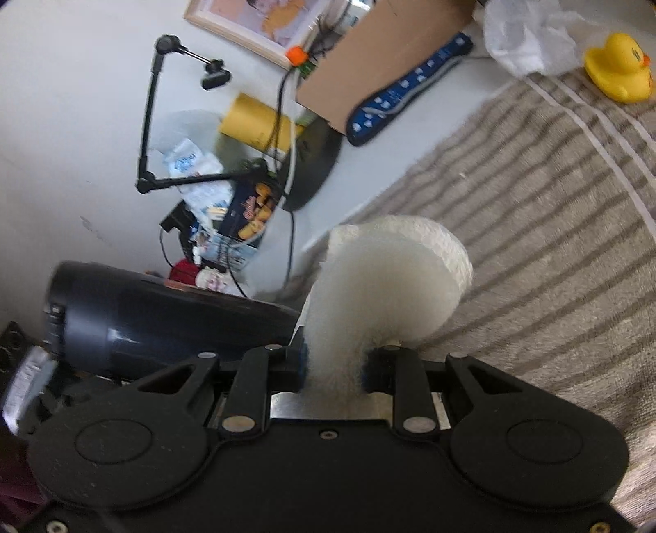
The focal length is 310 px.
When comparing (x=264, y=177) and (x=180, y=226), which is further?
(x=180, y=226)

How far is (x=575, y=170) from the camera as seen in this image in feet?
0.40

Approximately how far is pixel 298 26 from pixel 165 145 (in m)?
0.28

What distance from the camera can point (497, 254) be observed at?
0.510ft

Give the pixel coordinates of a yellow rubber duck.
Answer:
[619, 68]

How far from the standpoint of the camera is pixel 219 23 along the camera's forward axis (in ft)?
1.16

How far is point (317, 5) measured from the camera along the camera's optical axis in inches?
12.61

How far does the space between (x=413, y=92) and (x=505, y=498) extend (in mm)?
333

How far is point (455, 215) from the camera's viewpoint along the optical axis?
192mm

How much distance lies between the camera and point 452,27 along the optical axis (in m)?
0.25

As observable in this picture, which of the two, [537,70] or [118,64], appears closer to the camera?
[537,70]

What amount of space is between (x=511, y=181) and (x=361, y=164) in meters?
0.20

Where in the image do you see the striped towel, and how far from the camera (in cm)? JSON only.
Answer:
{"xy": [533, 246], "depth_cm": 13.7}

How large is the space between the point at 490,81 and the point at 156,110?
0.60 metres

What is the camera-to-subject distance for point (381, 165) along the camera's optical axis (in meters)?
0.30

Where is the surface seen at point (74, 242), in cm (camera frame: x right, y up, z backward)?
(-98.2, 8.9, -86.1)

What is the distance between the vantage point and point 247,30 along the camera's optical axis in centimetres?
36.4

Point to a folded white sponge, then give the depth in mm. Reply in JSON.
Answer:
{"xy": [390, 287], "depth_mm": 105}

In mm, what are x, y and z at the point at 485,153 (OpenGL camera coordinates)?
(108, 79, -183)

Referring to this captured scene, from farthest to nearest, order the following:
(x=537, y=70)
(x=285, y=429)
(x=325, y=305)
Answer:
(x=537, y=70), (x=325, y=305), (x=285, y=429)
